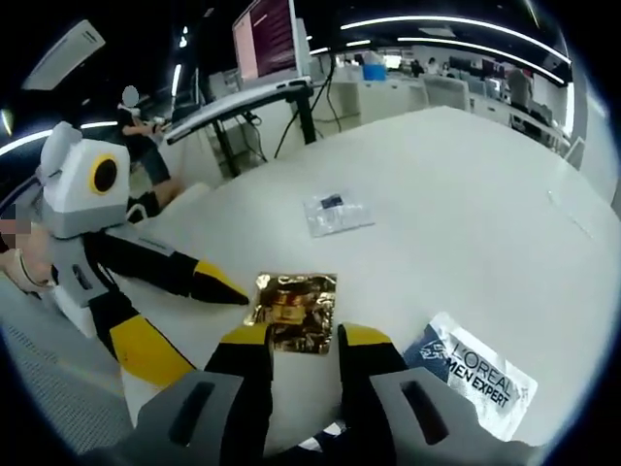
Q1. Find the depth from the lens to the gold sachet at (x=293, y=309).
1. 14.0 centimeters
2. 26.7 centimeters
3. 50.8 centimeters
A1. 1

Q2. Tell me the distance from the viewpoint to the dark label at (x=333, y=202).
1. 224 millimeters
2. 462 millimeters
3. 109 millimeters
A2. 1

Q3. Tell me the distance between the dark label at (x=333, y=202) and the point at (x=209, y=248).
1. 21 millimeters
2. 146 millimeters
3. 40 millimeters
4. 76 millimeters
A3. 2

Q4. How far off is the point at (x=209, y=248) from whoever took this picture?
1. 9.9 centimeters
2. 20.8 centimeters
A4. 2

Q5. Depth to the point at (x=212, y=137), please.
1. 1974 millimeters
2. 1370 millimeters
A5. 2

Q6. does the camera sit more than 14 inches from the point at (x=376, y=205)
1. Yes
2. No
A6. 2

